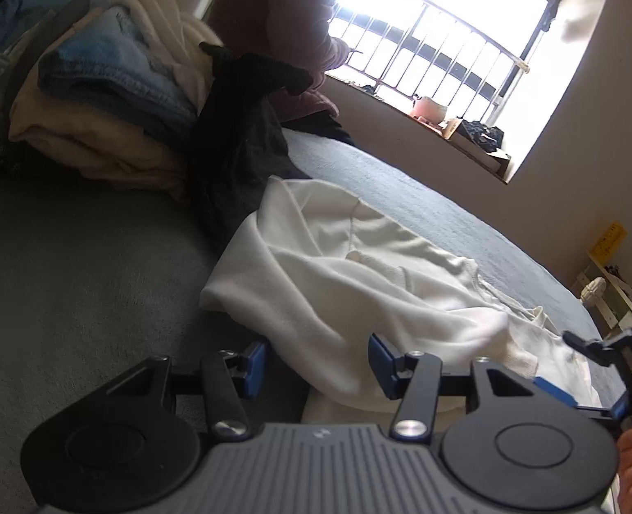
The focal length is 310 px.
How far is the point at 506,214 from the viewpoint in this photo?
136.5 cm

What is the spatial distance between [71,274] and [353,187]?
1.356ft

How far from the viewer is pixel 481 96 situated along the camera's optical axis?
1.731 metres

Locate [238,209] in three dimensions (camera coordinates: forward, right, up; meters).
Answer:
(0.255, -0.066, 0.041)

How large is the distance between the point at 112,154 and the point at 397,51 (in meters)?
2.190

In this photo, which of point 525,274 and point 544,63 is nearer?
point 525,274

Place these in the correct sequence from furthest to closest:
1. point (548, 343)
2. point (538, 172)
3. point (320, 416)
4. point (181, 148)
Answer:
point (538, 172), point (548, 343), point (181, 148), point (320, 416)

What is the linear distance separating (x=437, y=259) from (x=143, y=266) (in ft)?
1.077

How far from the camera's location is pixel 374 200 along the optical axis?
46.7cm

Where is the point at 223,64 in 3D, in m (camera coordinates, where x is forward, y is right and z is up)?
(0.235, -0.087, 0.180)

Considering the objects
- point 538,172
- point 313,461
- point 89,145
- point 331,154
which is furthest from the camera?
point 538,172

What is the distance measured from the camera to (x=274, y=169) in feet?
1.187

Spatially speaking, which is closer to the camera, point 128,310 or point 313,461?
point 313,461

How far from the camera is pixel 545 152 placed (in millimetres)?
1173

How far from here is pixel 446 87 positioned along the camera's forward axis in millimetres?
1771

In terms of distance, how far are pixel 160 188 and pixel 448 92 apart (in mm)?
2168

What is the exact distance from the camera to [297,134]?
24.61 inches

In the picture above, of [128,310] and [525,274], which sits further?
[525,274]

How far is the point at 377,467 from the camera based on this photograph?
0.156 feet

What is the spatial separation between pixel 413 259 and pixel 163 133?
290 millimetres

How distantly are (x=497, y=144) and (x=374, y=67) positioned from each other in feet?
3.274

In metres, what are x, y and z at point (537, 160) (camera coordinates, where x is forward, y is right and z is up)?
(1.205, 1.125, 0.505)

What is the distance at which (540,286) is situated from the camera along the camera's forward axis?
592 millimetres
